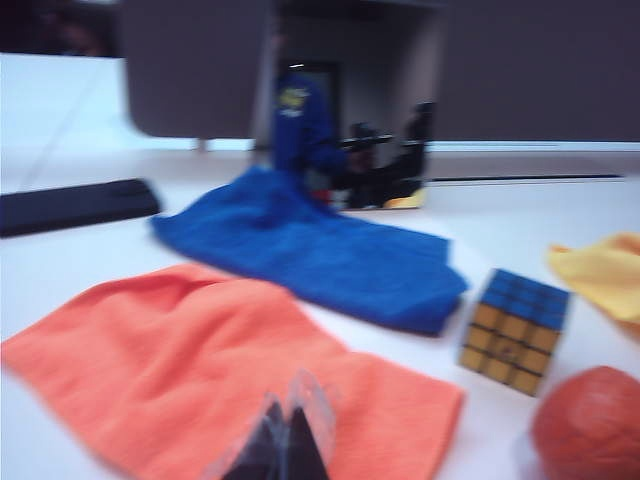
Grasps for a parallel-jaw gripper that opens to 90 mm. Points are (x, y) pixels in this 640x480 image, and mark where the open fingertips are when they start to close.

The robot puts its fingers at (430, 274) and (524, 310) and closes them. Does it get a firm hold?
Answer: No

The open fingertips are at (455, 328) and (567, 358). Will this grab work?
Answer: Yes

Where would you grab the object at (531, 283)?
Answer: [[461, 309], [571, 352]]

